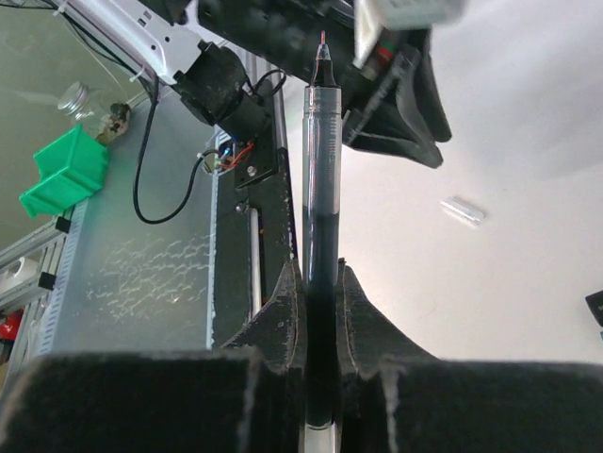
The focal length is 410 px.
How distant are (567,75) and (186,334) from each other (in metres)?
0.510

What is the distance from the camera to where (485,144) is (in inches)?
15.73

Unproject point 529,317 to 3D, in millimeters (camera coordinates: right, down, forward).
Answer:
(182, 72, 311)

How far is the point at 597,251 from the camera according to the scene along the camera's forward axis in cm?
30.4

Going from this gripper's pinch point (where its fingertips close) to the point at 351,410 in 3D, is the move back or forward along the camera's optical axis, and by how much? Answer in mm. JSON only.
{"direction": "back", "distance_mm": 98}

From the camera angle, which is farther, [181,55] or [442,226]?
[181,55]

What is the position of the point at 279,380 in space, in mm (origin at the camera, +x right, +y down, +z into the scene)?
(-2, 16, 42)

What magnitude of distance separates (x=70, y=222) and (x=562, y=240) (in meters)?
0.845

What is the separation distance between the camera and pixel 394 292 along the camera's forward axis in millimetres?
386

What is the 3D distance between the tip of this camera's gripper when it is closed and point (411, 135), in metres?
0.184

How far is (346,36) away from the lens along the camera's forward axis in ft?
0.835

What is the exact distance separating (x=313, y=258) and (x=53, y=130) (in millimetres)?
2791

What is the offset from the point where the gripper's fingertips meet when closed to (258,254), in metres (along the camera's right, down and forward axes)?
(-0.060, 0.017, 0.358)

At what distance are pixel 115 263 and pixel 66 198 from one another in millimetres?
249

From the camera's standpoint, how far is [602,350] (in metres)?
0.275

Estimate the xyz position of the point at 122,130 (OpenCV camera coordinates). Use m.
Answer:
(-0.378, -0.203, 0.885)

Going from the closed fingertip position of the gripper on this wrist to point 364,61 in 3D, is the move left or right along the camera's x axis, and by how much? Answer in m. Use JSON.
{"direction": "right", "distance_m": 0.029}

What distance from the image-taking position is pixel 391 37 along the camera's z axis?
0.752 feet

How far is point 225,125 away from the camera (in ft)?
1.900

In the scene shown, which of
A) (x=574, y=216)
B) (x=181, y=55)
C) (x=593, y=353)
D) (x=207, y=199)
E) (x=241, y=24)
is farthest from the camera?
(x=207, y=199)

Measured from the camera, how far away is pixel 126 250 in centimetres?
67.2

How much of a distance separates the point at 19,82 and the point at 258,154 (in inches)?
92.37

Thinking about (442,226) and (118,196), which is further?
(118,196)

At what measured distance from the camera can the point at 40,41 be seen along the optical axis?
221.7 centimetres

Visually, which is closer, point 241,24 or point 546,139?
point 241,24

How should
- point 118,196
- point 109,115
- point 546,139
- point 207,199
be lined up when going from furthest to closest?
point 109,115 > point 118,196 > point 207,199 > point 546,139

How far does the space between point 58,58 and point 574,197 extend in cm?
262.1
